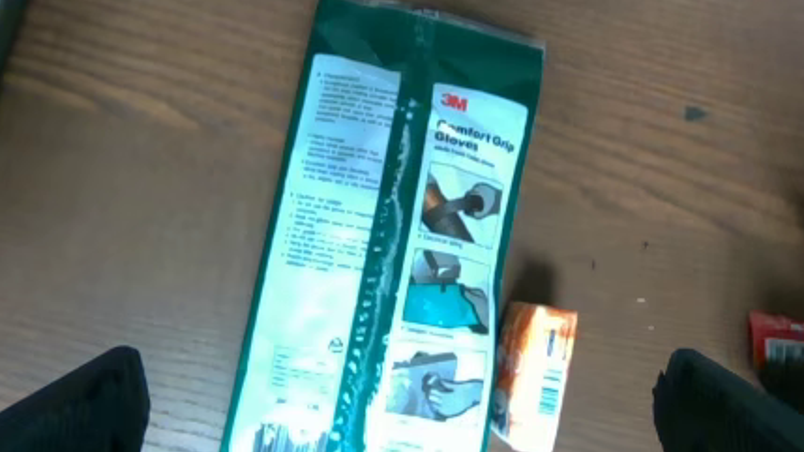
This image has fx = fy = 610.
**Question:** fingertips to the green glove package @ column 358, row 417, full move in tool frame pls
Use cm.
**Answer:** Left 2.0 centimeters / down 17.9 centimeters / forward 15.2 centimeters.

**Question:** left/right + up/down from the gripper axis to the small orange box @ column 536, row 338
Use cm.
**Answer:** Right 7.4 centimeters / down 15.0 centimeters.

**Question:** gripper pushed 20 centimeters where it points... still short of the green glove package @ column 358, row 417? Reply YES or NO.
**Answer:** NO.

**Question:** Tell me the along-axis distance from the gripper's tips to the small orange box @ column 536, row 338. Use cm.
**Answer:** 17.9 centimeters.

